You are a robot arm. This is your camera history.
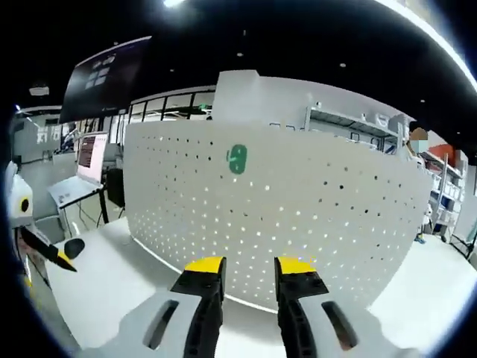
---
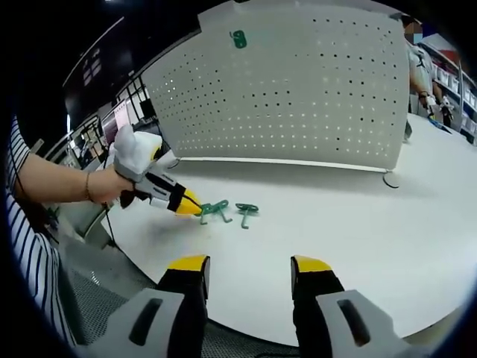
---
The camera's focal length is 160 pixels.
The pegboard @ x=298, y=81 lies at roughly 9.8in from the camera.
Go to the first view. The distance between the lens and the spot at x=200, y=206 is 10.7in.
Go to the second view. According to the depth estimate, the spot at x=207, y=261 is 3.6in from the camera.
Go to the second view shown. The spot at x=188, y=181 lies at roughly 17.1in from the camera.
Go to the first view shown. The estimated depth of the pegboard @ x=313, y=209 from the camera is 8.2in.
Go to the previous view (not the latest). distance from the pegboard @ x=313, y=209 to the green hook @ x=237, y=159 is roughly 5.2in
